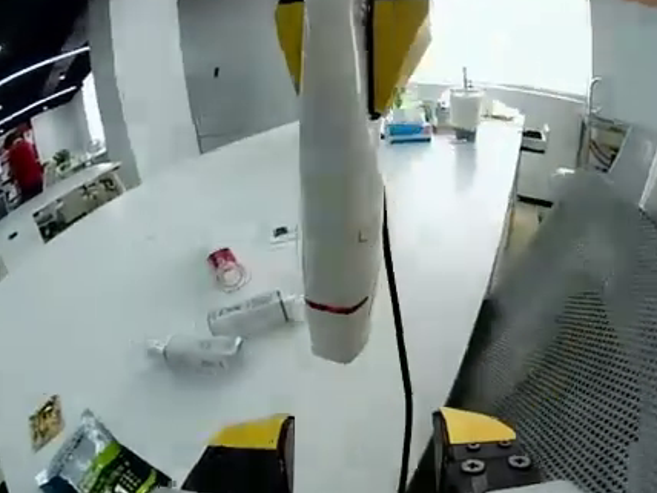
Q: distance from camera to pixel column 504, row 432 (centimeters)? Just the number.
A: 7.5
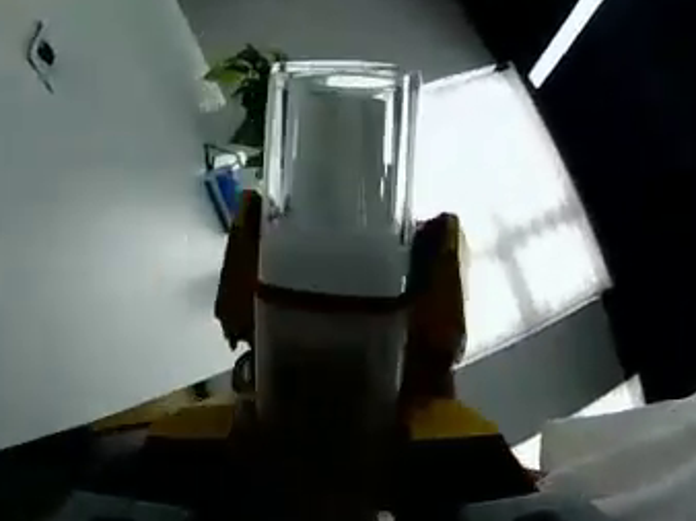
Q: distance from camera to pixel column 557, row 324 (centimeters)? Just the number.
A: 261.9
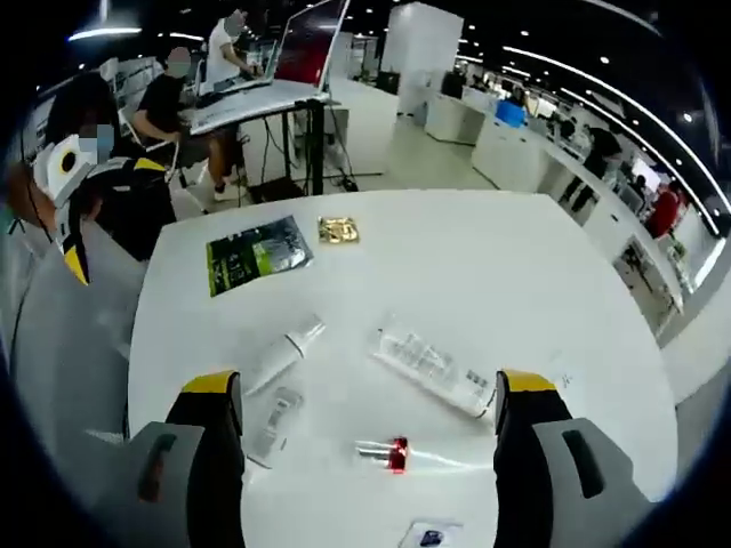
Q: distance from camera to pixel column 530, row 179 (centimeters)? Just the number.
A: 191.6
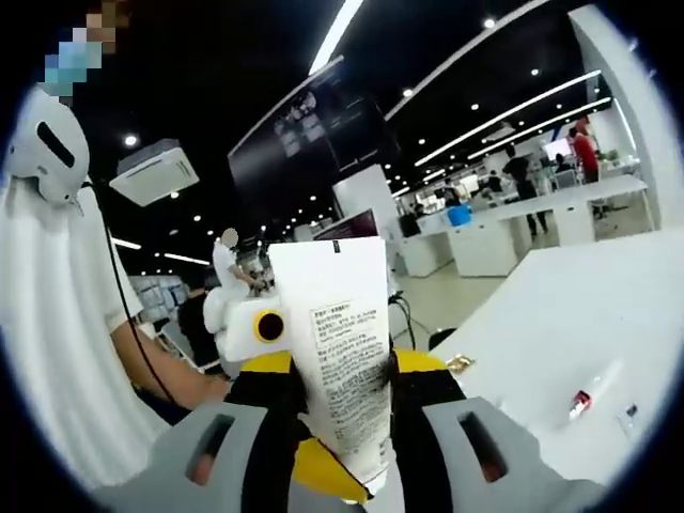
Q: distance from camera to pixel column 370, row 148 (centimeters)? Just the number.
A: 52.1
